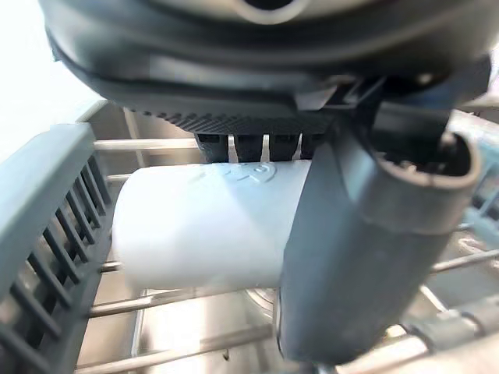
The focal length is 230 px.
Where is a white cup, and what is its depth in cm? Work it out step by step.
Position in the image: (196, 226)
Edge pixels: (210, 163), (214, 287)
Span in pixels = sqrt((214 - 210)^2 + (287 - 163)^2) = 124 px
Real span: about 4.9 cm
Depth = focal length * real span / span in pixels = 230 * 4.9 / 124 = 9.1 cm
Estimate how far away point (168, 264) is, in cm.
8.4
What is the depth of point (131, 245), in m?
0.082
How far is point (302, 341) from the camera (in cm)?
7.2
